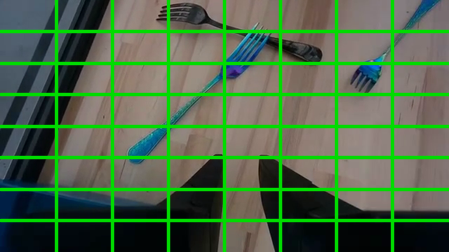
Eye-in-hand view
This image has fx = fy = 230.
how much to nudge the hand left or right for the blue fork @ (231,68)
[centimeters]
0.5 left

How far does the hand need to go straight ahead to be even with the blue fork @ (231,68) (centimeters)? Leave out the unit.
16.8

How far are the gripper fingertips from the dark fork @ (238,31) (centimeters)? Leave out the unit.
20.5

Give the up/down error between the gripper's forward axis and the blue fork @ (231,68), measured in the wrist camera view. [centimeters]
3.1 up

